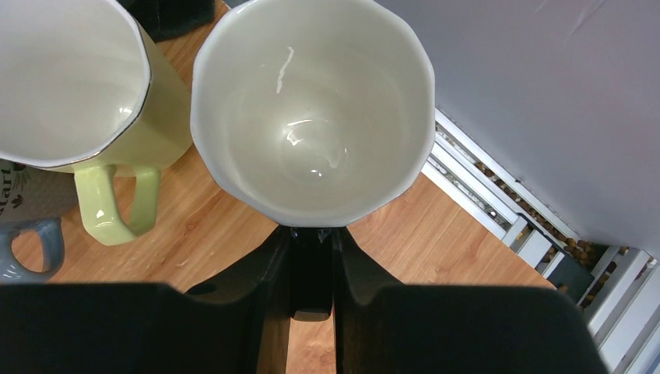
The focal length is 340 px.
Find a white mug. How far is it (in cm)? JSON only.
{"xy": [312, 122], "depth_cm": 14.3}
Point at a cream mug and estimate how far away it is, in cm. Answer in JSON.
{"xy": [95, 97], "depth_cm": 21.4}
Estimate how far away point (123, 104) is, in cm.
23.9
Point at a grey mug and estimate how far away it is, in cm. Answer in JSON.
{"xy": [37, 191], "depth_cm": 18.7}
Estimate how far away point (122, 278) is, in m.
0.242
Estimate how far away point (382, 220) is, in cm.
26.3
